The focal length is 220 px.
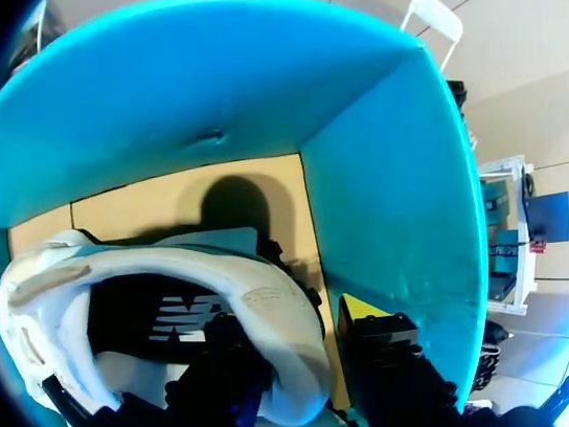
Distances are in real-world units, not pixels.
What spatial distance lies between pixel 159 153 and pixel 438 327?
17.1 cm

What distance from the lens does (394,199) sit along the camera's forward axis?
9.0cm

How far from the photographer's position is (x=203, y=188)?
0.157 meters

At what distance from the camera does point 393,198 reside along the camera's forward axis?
90 mm

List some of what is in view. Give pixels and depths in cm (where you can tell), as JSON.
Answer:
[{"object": "white shoe", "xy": [172, 271]}, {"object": "box wall", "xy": [402, 198], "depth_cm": 8.5}]

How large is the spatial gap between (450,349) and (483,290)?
3.5cm

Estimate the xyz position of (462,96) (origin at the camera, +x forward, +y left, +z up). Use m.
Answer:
(0.891, -1.082, 0.748)

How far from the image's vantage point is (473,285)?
55 mm

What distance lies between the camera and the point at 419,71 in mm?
58

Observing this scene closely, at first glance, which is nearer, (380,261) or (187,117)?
(187,117)

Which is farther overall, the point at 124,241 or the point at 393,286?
the point at 124,241

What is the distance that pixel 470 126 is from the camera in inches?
51.50

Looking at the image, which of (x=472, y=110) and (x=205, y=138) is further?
(x=472, y=110)

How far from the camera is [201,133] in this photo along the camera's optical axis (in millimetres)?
105

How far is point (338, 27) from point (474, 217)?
75 mm

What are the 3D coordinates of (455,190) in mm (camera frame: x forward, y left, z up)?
(59, -58, 8)

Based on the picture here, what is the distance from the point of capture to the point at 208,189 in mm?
158

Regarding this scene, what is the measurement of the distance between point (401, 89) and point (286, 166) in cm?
11.6
